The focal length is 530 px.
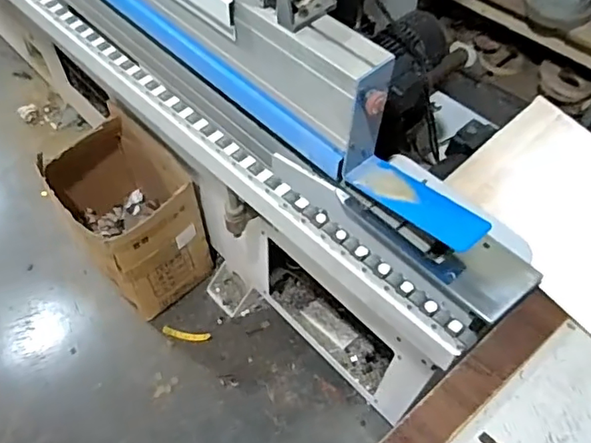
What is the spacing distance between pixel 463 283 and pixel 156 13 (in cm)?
88.0

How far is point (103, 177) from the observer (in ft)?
6.57

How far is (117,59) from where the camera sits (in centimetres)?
132.8

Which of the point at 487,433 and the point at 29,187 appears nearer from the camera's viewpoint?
the point at 487,433

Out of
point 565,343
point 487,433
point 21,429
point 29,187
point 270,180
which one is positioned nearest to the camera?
point 487,433

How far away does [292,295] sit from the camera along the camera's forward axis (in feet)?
6.59

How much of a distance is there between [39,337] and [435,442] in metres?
1.59

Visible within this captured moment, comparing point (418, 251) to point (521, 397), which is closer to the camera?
point (521, 397)

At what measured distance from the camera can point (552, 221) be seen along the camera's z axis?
1.05 metres

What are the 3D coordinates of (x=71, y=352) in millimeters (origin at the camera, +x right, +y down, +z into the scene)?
(-837, 490, 1849)

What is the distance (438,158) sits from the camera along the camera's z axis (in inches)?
55.19

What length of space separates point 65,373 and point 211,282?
62.9cm

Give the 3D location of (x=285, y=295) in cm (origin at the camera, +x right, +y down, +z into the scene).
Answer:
(-4.4, 28.8, 202.2)

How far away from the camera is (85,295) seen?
1.99m

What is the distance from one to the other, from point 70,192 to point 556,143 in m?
1.59

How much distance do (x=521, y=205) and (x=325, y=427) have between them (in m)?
0.98

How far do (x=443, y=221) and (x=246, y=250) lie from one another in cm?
84.3

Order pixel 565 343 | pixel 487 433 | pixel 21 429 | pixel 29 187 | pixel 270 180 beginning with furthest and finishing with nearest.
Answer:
pixel 29 187 > pixel 21 429 > pixel 270 180 > pixel 565 343 > pixel 487 433

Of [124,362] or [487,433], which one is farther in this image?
[124,362]

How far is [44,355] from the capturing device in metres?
1.84

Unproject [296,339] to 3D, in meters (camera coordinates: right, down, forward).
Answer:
(0.000, 0.423, 1.857)

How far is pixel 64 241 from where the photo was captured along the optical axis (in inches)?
81.50

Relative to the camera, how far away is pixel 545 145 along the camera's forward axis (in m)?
1.05
